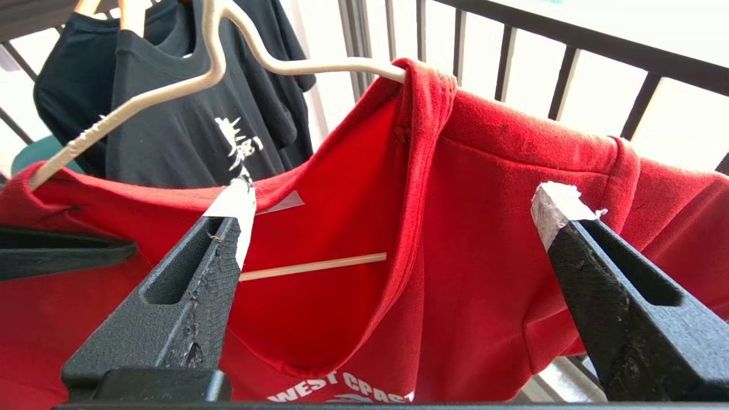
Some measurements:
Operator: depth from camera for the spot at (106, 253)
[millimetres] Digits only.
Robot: 157
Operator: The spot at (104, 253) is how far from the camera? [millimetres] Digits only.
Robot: 157
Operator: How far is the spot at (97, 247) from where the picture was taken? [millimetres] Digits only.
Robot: 162
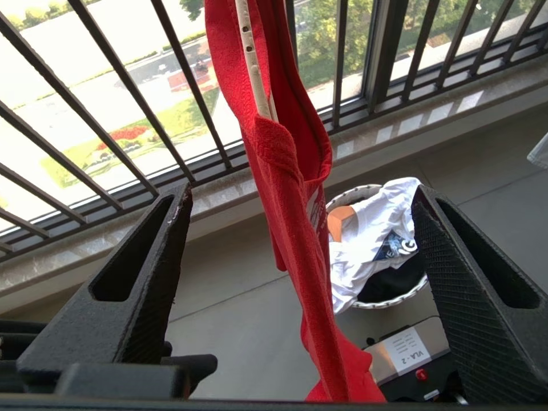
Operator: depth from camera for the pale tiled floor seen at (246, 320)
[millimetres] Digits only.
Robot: 1378
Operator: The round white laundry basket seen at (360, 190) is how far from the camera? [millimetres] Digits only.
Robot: 1163
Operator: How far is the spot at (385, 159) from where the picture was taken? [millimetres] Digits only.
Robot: 1498
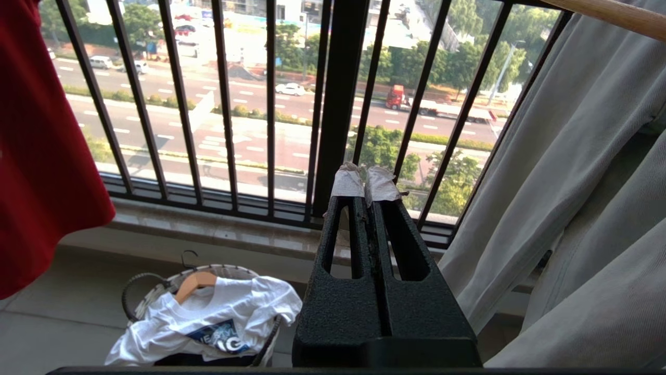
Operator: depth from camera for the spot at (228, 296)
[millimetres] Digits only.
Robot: 902
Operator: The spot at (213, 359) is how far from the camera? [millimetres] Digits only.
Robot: 801
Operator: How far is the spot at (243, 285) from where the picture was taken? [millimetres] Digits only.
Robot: 914
